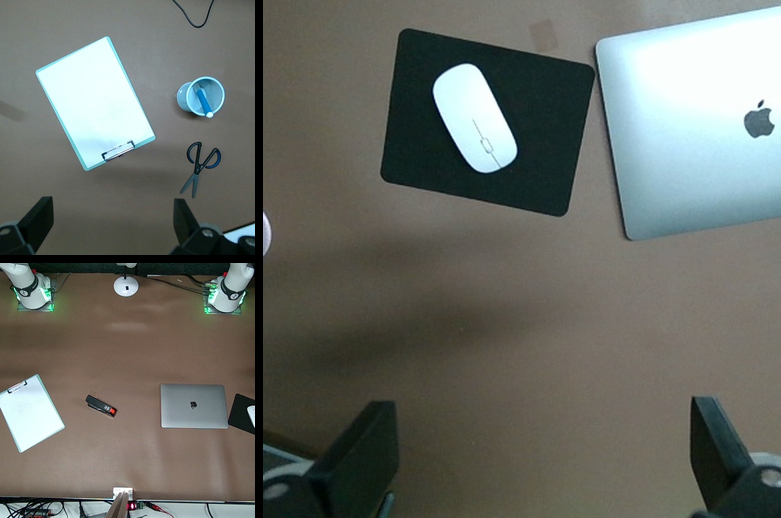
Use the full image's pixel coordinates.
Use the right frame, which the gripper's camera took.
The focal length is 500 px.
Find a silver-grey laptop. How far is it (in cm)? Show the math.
Pixel: (760, 115)
Edge pixels: (745, 13), (779, 216)
Size in the image = √((779 − 745)² + (216 − 13)²) = 206 px
Real size ≈ 20.9 cm
Depth = focal length × real size ÷ size in the image = 500 × 20.9 ÷ 206 = 50.7 cm
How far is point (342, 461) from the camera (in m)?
0.12
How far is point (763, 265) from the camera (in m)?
0.54
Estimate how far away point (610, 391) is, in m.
0.58
